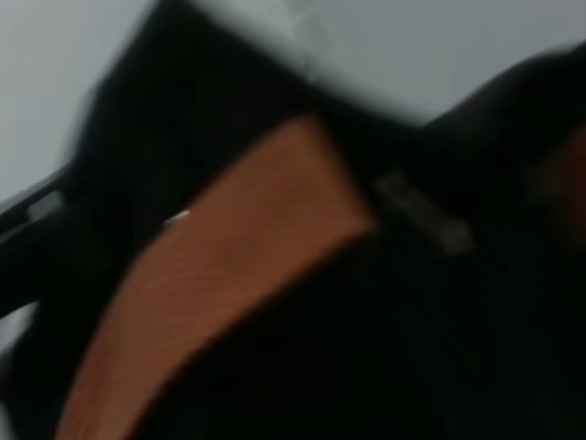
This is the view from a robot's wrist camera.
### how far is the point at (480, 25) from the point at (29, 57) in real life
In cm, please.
roughly 34.3 centimetres

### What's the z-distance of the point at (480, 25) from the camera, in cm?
roughly 66.6 centimetres

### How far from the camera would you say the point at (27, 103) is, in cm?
roughly 76.5 centimetres

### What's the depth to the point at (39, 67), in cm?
roughly 77.0 centimetres

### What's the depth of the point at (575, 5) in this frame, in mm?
roughly 590 millimetres

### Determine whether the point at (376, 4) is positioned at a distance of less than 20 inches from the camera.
no

